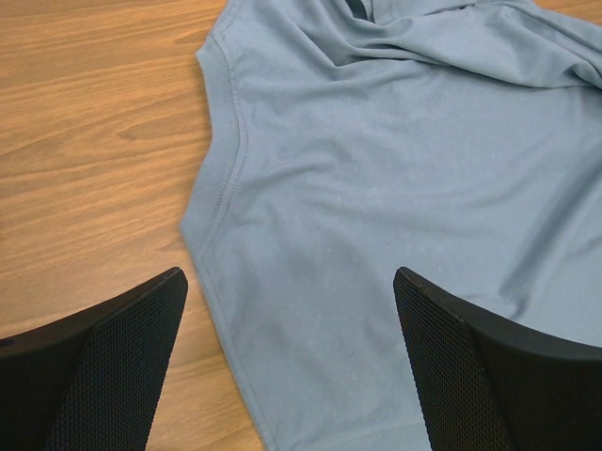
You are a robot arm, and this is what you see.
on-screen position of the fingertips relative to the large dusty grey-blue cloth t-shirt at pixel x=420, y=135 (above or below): Below.
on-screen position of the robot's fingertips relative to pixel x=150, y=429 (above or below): Above.
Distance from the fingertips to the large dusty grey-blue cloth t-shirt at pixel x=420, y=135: 23 centimeters.
